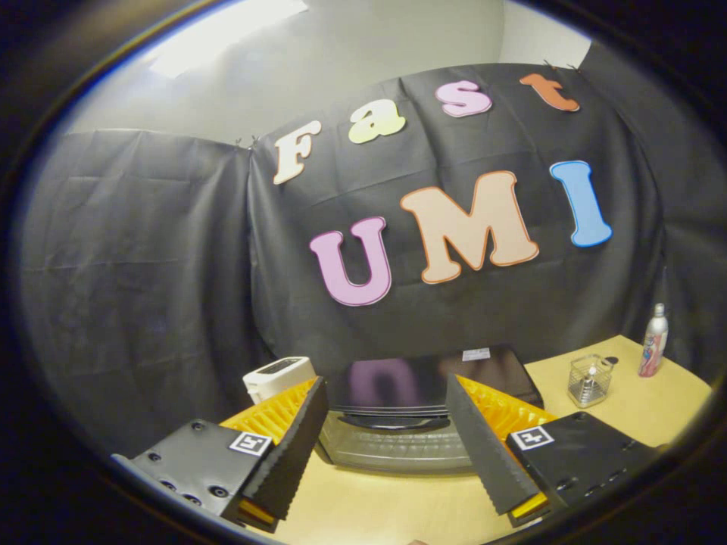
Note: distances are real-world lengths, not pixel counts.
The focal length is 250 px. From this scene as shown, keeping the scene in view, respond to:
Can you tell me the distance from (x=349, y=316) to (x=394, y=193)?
48.3cm

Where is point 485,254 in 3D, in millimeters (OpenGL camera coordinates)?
(337, 60, -632)

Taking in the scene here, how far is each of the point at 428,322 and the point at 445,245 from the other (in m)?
0.27

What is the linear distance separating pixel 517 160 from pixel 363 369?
76.9 cm

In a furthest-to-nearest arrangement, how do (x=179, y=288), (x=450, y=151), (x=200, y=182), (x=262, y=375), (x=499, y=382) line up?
(x=200, y=182)
(x=179, y=288)
(x=450, y=151)
(x=262, y=375)
(x=499, y=382)

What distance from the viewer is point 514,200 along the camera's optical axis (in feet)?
1.92

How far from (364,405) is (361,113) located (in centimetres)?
104.7

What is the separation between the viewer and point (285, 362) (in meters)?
0.68

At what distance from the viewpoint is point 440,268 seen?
2.258 feet

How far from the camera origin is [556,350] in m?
0.55

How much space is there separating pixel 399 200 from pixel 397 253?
190 mm

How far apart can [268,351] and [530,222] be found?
44.06 inches

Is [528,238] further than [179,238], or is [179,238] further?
[179,238]

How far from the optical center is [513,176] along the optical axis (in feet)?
1.90

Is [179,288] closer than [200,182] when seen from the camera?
Yes

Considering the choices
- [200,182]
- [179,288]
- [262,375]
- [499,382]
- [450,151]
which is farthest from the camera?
[200,182]

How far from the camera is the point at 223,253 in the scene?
2.984 feet

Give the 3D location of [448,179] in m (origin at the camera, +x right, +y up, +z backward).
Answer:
(0.246, 0.324, -0.661)

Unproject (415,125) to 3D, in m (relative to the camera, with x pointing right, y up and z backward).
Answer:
(0.161, 0.587, -0.700)

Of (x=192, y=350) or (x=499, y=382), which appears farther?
(x=192, y=350)

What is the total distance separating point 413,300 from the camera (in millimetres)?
731

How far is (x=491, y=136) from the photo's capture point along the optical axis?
0.59 metres

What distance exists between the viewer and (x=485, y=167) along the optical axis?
2.006 ft
